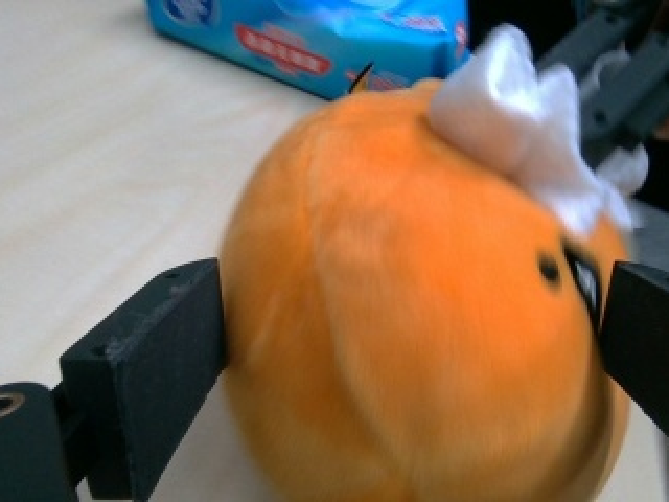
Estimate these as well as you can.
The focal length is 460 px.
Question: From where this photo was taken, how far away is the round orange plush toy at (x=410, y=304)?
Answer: 8.3 centimeters

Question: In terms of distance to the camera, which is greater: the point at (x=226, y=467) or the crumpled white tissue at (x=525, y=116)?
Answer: the point at (x=226, y=467)

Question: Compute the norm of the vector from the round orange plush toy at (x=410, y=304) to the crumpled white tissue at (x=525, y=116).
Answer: 4.5 centimeters

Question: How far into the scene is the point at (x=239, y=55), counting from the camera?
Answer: 29.0 centimeters

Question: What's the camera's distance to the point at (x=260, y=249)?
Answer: 8.8 centimeters

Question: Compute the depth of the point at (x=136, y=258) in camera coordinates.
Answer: 18.4 centimeters

